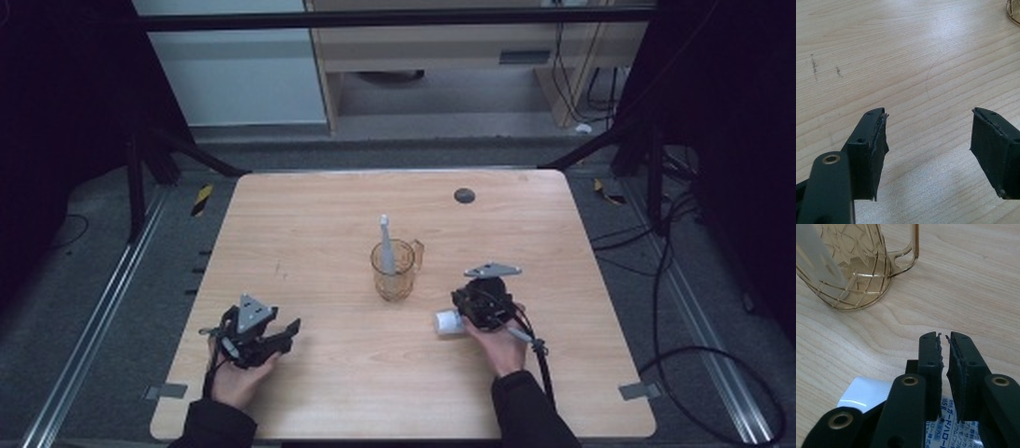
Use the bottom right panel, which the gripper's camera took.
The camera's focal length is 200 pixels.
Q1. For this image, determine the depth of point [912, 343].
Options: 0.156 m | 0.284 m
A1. 0.156 m

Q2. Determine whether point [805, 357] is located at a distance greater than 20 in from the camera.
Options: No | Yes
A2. No

